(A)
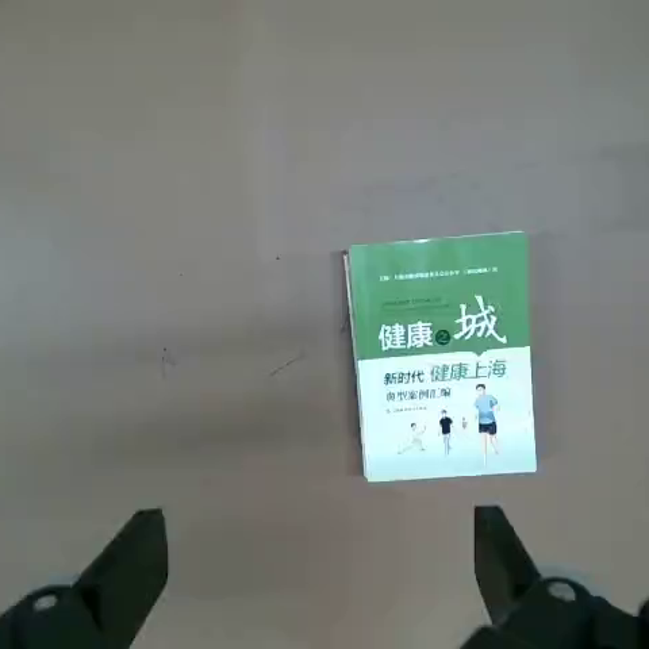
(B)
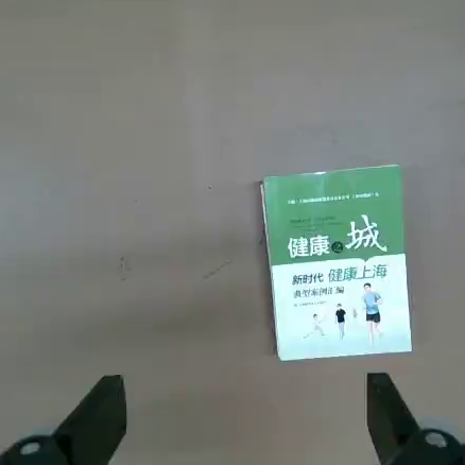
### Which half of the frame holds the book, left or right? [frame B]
right

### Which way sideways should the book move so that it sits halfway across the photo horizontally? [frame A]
left

